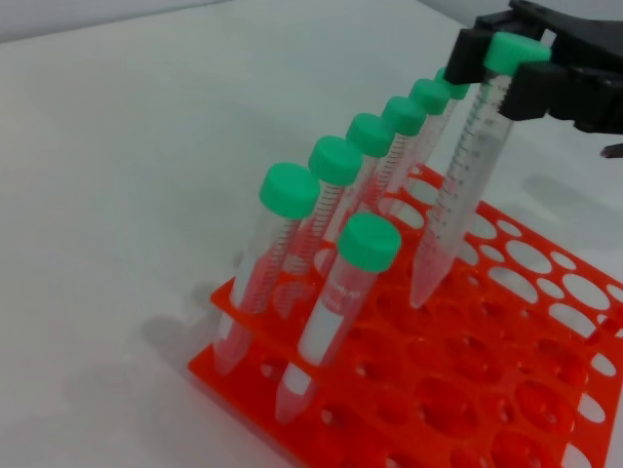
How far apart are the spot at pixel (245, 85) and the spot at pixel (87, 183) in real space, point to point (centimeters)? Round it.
~20 cm
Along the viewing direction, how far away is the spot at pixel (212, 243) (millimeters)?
Maybe 364 mm.
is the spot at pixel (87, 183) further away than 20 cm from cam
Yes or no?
Yes
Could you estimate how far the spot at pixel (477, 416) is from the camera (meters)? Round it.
Around 0.27 m.
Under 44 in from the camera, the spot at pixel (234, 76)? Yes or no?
Yes
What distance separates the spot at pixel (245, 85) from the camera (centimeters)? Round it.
53 cm or so.
